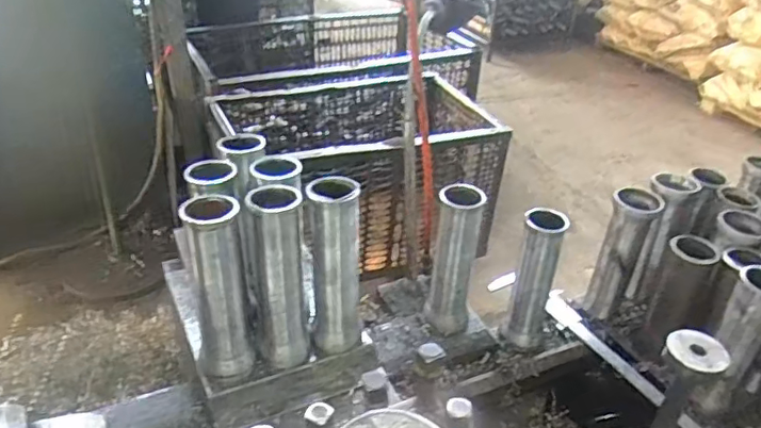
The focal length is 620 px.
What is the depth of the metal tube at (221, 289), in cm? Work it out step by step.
Edges: (206, 194), (226, 386)
Real size ~ 18.9 cm
Size in the image = sqrt((226 - 206)**2 + (386 - 194)**2) = 193 px
Distance from the camera = focal length * real size / size in the image = 620 * 18.9 / 193 = 60.7 cm
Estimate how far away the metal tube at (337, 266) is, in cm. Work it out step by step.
Edges: (332, 175), (335, 354)
Real size ~ 18.7 cm
Size in the image = sqrt((335 - 332)**2 + (354 - 175)**2) = 179 px
Distance from the camera = focal length * real size / size in the image = 620 * 18.7 / 179 = 64.8 cm
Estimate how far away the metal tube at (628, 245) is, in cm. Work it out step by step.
Edges: (645, 189), (588, 314)
Real size ~ 18.3 cm
Size in the image = sqrt((645 - 588)**2 + (314 - 189)**2) = 137 px
Distance from the camera = focal length * real size / size in the image = 620 * 18.3 / 137 = 82.8 cm
